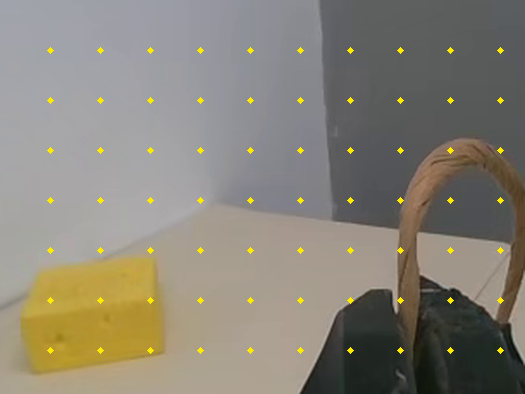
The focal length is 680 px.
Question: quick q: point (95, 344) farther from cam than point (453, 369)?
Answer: yes

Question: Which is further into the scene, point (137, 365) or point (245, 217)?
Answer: point (245, 217)

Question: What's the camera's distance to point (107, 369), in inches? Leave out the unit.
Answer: 21.5

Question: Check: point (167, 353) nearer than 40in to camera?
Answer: yes

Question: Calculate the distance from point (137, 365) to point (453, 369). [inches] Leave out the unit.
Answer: 19.9

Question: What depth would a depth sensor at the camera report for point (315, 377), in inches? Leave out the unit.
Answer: 2.9

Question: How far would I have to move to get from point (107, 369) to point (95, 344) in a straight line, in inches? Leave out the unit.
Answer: 1.0

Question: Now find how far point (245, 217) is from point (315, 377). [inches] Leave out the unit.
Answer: 31.1

